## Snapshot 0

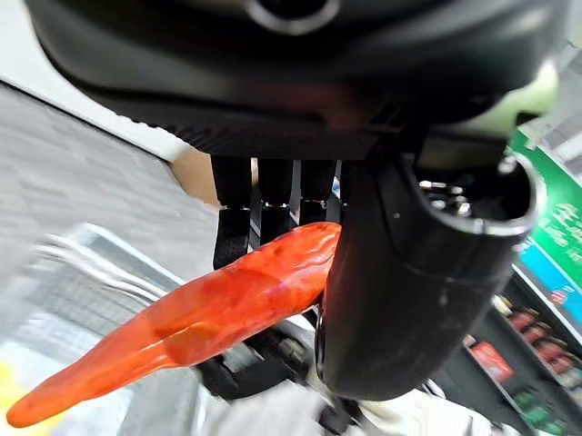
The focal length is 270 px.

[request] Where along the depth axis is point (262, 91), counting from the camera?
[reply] Approx. 0.050 metres.
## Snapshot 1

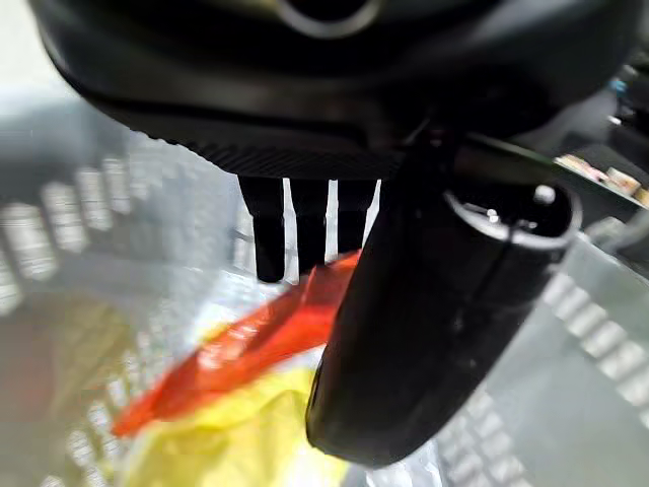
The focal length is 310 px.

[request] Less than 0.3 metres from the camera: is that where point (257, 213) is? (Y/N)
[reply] Y.
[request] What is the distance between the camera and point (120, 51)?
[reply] Approx. 0.043 metres.
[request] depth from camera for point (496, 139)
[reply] Approx. 0.054 metres.
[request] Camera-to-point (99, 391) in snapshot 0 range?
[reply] Approx. 0.102 metres.
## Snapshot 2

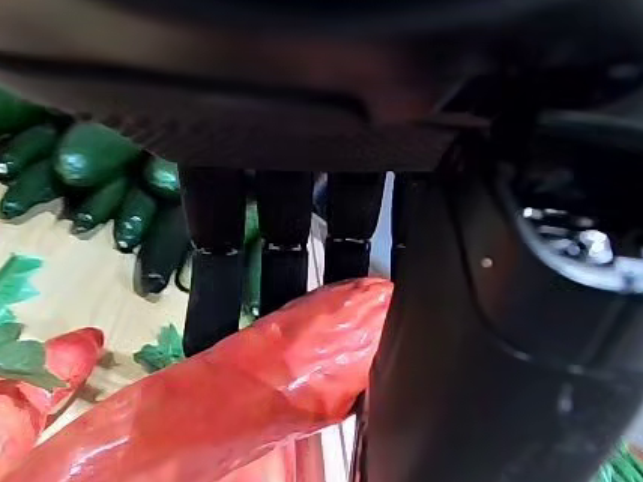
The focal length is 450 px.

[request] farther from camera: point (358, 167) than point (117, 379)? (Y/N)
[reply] N.
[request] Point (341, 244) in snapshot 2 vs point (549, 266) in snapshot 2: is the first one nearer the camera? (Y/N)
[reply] N.
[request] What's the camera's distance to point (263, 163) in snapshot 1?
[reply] Approx. 0.075 metres.
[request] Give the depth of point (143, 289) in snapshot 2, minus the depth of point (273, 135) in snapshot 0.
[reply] 0.325 metres.
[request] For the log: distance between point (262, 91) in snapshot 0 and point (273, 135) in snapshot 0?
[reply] Approx. 0.015 metres.
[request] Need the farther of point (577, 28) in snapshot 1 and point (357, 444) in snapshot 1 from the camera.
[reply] Point (357, 444) in snapshot 1.
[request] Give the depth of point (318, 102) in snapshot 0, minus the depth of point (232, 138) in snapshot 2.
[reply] -0.024 metres.
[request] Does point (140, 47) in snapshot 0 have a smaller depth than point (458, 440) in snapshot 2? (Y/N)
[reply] Y.
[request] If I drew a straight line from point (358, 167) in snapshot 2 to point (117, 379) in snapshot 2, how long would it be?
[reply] Approx. 0.264 metres.
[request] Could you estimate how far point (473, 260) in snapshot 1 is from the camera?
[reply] Approx. 0.055 metres.
